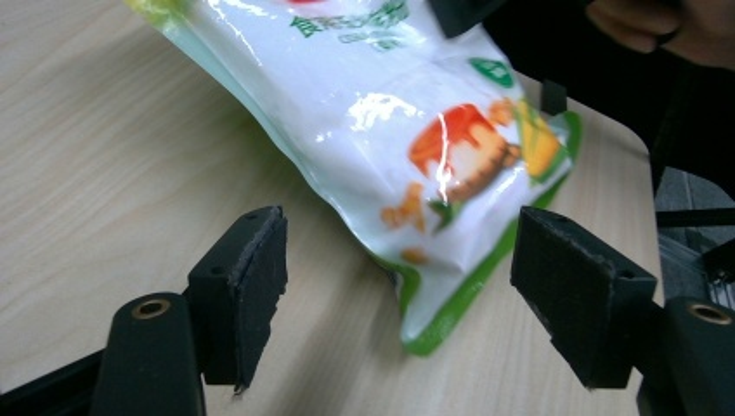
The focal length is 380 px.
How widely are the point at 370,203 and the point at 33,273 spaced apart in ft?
0.411

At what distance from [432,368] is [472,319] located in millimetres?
31

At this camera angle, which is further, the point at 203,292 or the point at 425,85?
the point at 425,85

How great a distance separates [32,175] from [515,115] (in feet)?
0.676

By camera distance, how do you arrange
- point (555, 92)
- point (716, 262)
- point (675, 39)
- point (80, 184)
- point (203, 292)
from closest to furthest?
point (203, 292) → point (80, 184) → point (675, 39) → point (555, 92) → point (716, 262)

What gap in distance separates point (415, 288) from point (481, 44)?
120mm

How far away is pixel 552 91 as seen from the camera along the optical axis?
0.299m

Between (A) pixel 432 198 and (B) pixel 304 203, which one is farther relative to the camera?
(B) pixel 304 203

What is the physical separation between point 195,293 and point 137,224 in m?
0.109

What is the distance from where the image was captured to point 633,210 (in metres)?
0.243

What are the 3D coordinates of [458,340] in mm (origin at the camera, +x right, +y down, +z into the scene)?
(40, 58, 162)

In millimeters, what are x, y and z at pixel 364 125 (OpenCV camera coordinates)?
(0, -30, 140)

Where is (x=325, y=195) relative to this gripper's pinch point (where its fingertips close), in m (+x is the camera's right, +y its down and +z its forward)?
(-0.026, -0.011, 0.030)

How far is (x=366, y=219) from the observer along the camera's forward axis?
14.1cm

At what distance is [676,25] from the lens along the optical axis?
19.7cm

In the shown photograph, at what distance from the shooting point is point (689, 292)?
1076 mm

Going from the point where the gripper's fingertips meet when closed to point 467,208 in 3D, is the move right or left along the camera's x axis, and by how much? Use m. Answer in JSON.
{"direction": "right", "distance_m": 0.027}

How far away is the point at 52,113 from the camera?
176mm

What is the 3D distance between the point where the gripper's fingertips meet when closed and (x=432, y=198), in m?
0.030

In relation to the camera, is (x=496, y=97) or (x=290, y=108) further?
(x=496, y=97)

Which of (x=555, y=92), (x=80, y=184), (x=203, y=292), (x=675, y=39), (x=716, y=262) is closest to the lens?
(x=203, y=292)

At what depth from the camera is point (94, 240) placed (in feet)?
0.485

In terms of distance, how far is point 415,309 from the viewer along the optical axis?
14.7cm

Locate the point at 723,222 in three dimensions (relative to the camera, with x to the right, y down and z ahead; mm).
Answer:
(1033, 45, 1075)

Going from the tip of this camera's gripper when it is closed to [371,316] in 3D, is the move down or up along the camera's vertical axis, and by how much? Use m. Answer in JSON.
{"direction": "down", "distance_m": 0.040}

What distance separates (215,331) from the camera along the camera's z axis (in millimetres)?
70

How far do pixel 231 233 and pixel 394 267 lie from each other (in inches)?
2.95
